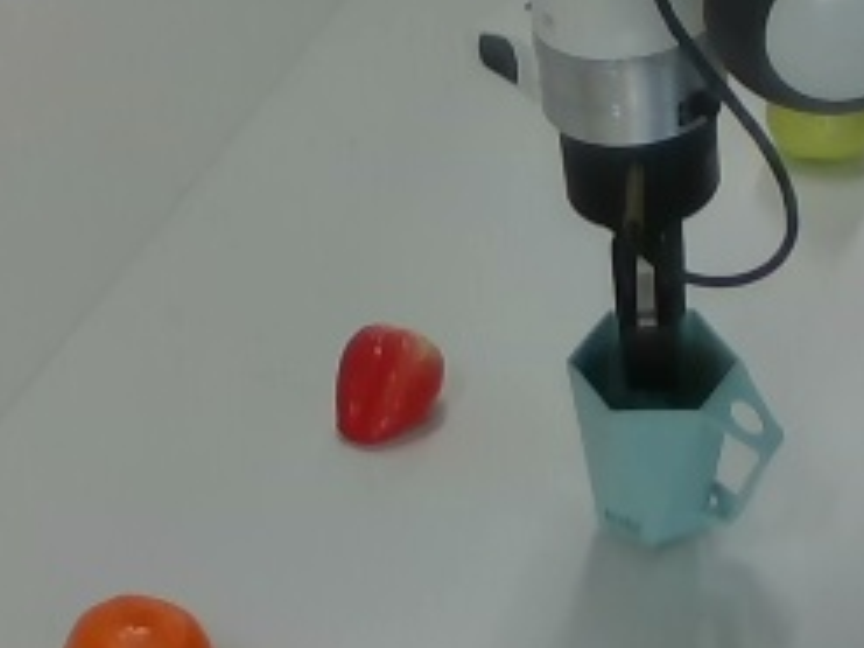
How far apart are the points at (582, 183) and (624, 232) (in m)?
0.031
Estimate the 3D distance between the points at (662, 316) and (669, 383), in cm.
8.4
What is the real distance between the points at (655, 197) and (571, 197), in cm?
4.6
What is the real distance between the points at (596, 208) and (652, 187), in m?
0.031
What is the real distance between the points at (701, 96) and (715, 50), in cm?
2.1
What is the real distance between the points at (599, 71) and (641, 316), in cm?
13.0
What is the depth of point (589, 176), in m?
1.000
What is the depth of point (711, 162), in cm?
100.4
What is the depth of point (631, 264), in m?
1.020
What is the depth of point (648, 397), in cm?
110.3
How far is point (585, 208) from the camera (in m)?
1.016
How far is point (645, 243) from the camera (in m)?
1.012
